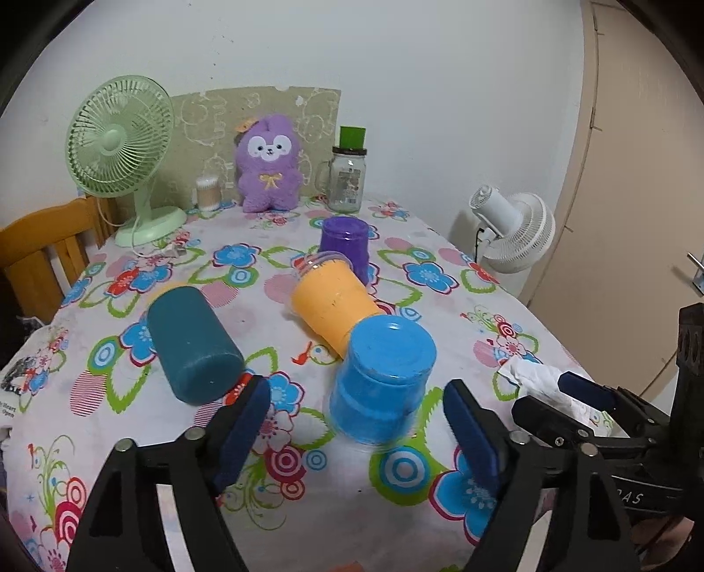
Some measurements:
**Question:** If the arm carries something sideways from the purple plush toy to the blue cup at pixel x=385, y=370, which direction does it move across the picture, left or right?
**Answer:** Right.

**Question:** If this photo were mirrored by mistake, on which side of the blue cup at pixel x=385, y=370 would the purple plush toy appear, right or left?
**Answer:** Right.

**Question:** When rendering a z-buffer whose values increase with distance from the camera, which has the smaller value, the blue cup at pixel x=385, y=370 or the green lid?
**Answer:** The blue cup.

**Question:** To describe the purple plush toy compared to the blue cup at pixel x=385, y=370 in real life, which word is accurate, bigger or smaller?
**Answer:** Bigger.

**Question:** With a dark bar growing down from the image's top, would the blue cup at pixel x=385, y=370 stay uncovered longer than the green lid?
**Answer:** Yes.

